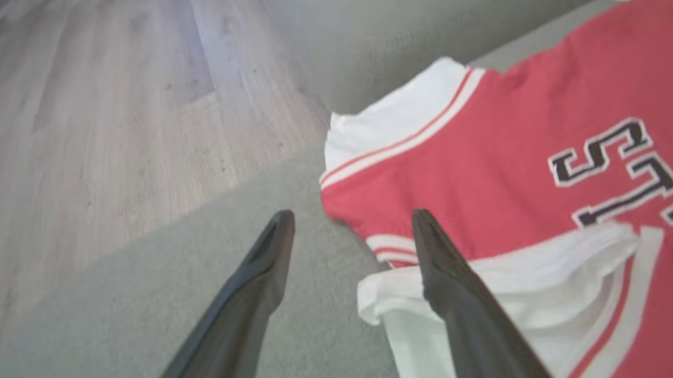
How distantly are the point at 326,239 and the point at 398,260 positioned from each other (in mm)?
59

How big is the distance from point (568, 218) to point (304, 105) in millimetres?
771

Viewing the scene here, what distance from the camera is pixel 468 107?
0.762ft

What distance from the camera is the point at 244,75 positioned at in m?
1.00

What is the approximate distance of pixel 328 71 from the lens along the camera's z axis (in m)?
0.47

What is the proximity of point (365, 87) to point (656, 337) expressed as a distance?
0.37 metres

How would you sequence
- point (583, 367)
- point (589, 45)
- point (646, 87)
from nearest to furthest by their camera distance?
point (583, 367), point (646, 87), point (589, 45)

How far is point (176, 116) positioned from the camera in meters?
0.97

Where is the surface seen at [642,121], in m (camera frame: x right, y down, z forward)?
(0.194, -0.043, 0.181)

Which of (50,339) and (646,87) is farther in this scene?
(50,339)

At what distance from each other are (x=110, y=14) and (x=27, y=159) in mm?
930

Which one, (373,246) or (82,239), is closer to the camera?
(373,246)

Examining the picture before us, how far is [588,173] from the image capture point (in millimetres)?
174

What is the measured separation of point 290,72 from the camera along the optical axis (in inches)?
37.48

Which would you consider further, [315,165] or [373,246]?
[315,165]

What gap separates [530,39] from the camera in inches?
11.24

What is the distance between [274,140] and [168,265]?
60.5 cm

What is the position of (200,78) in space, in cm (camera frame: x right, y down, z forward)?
(-45.3, -36.9, 105.2)

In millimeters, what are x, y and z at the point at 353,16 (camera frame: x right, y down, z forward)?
(22, -227, 407)

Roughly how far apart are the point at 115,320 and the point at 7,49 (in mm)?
2474

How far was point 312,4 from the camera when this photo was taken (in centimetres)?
47.1

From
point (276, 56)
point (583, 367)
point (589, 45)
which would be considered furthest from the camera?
point (276, 56)

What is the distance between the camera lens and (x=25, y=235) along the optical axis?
0.87 meters
